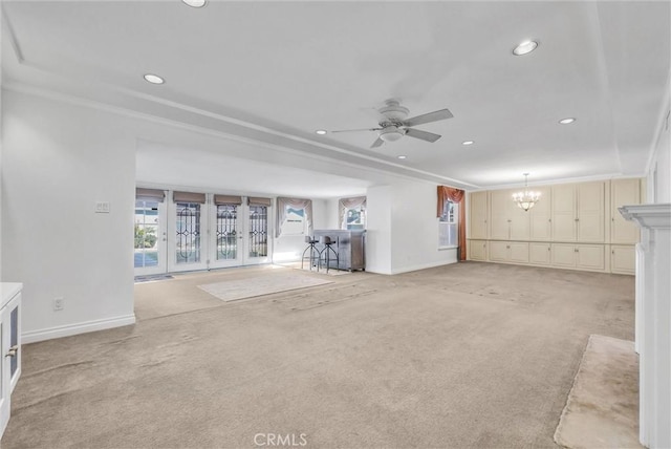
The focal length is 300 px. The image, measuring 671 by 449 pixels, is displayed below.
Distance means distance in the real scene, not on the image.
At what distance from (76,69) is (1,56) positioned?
418mm

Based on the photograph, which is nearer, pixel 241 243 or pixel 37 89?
pixel 37 89

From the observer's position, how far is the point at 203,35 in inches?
79.0

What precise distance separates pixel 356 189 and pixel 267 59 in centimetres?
635

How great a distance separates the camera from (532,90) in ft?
9.12

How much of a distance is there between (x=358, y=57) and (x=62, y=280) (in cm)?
337

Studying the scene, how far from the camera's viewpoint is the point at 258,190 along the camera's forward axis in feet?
27.8

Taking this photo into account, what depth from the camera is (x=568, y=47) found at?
210 centimetres

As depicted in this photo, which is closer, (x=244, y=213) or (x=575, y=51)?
(x=575, y=51)

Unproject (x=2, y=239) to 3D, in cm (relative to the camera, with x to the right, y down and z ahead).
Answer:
(-290, 13, 262)

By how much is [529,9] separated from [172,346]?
3646 mm

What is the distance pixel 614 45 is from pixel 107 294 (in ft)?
15.4

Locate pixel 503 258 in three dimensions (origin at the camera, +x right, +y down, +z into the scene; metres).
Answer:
(4.80, 0.97, 8.60)

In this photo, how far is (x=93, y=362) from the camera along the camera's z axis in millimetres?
2389

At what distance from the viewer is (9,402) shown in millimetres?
1718

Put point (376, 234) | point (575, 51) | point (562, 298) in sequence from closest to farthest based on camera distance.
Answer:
point (575, 51), point (562, 298), point (376, 234)

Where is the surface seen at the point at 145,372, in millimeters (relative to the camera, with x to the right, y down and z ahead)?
(-1417, 1104, 2244)

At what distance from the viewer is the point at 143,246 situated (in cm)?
707

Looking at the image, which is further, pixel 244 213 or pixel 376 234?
pixel 244 213

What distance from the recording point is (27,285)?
273cm

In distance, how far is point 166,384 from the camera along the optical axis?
209 centimetres

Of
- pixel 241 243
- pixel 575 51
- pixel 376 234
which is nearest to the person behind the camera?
pixel 575 51

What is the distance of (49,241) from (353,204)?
8.08m
